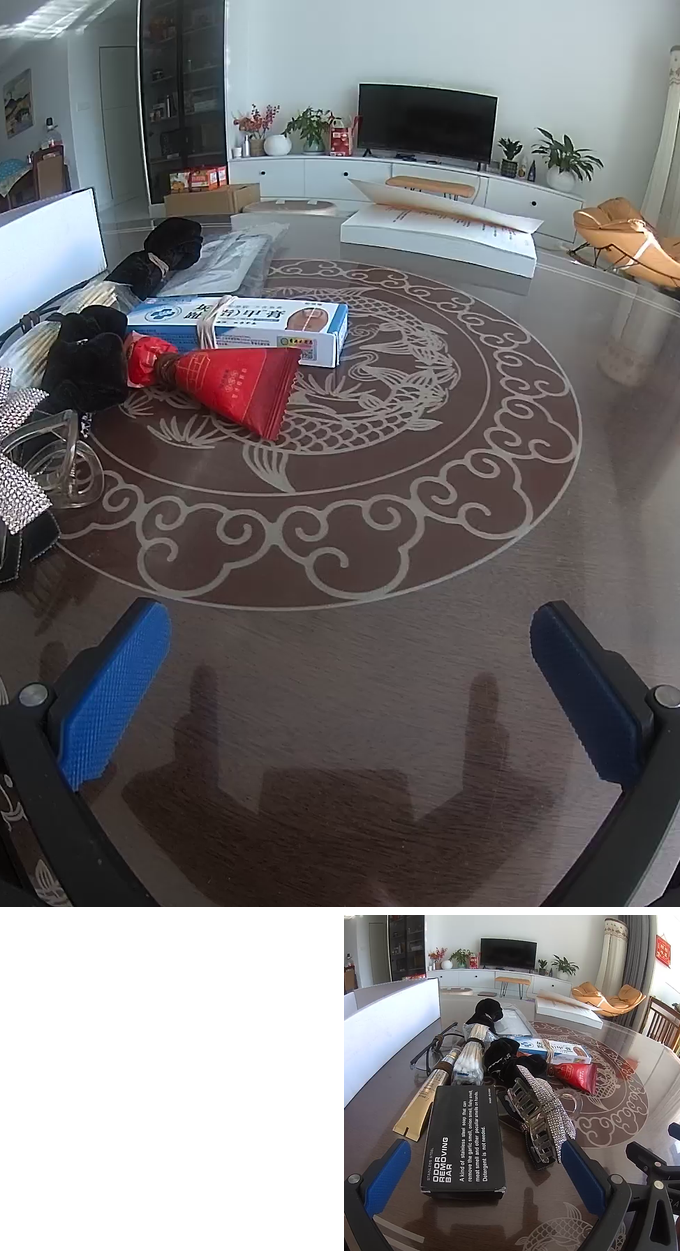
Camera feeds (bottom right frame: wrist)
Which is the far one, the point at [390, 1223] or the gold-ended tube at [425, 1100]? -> the gold-ended tube at [425, 1100]
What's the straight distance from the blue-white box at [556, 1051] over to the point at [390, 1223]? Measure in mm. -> 292 millimeters
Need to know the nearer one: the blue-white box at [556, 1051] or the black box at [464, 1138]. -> the black box
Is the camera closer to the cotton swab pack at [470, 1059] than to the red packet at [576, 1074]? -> yes
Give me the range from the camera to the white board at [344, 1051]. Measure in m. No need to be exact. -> 0.13 meters
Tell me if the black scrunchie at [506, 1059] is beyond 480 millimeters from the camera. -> no
